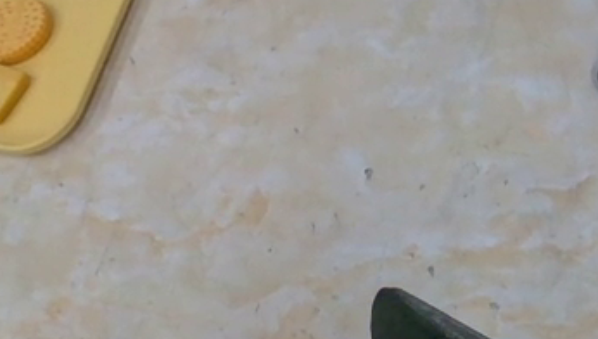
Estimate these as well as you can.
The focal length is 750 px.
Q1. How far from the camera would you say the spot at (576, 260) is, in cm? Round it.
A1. 33 centimeters.

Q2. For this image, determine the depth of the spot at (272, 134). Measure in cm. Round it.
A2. 39 centimeters.

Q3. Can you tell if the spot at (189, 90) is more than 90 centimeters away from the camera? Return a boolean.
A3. False

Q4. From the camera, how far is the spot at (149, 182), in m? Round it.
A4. 0.39 meters.

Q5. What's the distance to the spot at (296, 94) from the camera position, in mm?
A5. 398 millimeters.

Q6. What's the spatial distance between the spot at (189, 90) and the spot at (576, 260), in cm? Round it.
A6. 21 centimeters.

